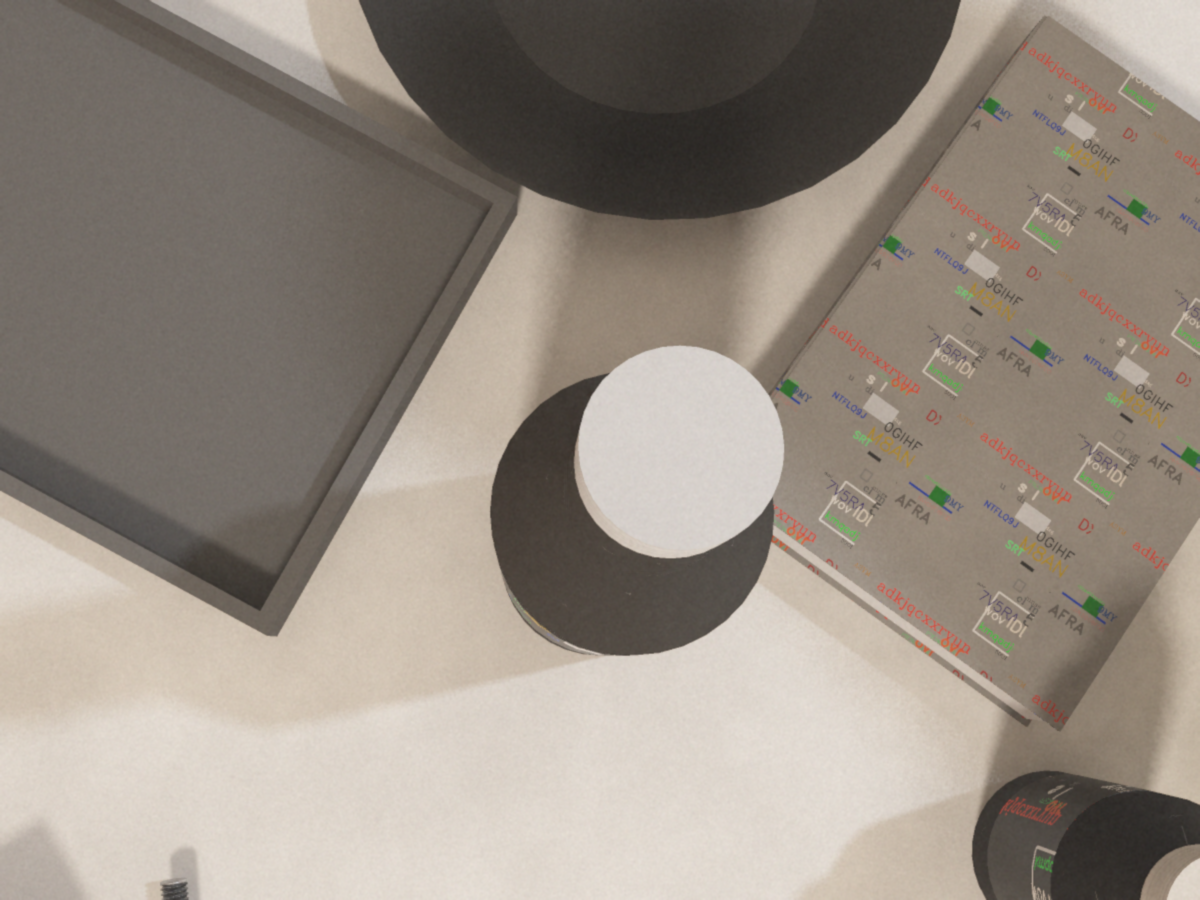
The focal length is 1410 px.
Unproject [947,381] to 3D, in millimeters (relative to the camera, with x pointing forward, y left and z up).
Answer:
(419, -103, 20)

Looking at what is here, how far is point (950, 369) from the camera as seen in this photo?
1.375 feet

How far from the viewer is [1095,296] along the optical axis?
0.425 m

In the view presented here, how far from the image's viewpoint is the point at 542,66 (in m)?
0.451

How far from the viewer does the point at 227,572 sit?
0.424 m

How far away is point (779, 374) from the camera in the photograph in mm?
445

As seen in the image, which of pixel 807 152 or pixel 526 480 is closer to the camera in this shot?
pixel 526 480

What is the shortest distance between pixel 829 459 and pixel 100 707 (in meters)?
0.228

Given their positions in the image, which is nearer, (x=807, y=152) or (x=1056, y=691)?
(x=1056, y=691)

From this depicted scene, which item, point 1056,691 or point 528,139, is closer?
point 1056,691

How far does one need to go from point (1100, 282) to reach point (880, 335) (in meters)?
0.070

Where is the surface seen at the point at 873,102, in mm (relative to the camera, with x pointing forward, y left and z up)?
(438, -85, 108)

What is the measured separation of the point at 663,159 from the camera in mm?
440

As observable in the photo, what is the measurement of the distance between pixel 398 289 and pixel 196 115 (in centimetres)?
8.5

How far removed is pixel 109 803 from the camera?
1.363ft

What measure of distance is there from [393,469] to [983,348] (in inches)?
7.15

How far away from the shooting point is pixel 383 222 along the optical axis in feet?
1.450
